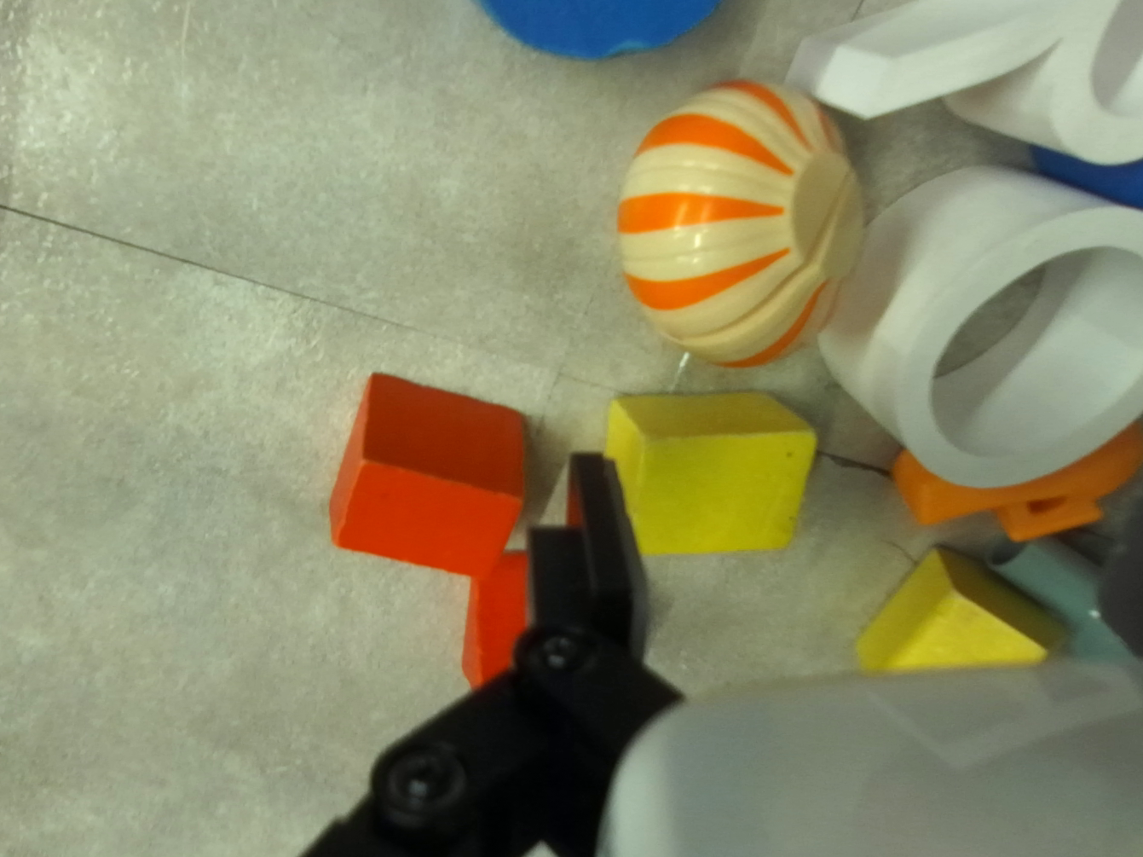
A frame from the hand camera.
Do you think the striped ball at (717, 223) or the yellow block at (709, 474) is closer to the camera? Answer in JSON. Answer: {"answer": "striped ball"}
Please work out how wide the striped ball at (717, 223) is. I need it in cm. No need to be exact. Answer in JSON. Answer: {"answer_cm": 5}
